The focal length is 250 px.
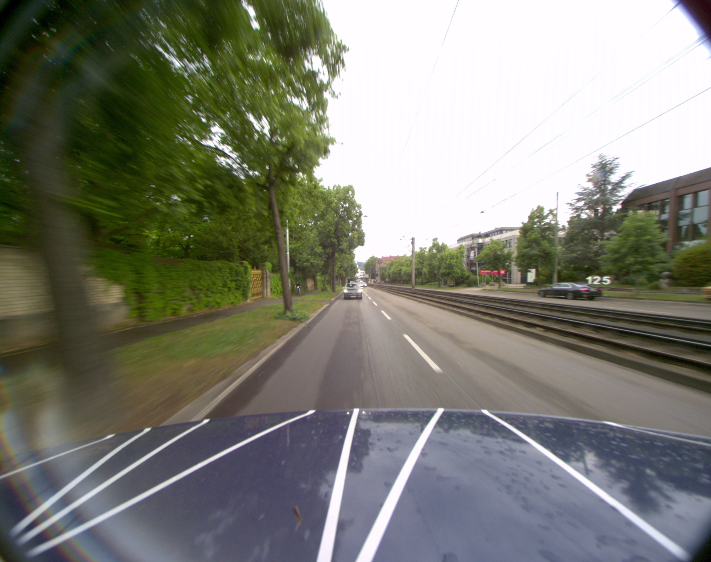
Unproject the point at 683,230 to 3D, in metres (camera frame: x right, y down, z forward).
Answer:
(36.76, -5.94, 28.11)

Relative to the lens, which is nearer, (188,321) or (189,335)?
(189,335)

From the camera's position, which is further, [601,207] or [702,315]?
[601,207]

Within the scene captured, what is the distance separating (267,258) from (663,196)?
139ft

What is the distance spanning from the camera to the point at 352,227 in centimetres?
3027

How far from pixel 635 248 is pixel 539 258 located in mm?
8741

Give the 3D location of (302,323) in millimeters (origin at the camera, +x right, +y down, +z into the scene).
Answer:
(-2049, 1494, 9322)

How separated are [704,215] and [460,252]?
31.2m

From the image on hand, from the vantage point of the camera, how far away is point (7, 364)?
5.16m

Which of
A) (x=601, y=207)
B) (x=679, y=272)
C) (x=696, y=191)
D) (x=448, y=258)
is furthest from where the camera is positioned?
(x=448, y=258)

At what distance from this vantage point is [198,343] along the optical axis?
20.4ft

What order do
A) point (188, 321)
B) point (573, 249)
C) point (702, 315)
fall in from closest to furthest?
point (188, 321), point (702, 315), point (573, 249)

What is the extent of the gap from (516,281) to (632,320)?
4917 cm

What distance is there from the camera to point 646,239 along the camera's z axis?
1837 cm

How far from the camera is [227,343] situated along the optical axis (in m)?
5.80

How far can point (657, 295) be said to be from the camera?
1886cm

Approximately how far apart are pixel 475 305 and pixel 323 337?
39.4ft

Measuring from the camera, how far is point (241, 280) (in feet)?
52.7

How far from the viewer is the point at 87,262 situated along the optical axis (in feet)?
23.6

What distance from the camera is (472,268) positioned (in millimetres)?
66751

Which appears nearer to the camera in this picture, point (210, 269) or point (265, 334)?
point (265, 334)

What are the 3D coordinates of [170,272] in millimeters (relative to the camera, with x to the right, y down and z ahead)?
(-7652, -479, 10244)

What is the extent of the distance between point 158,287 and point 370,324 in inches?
333
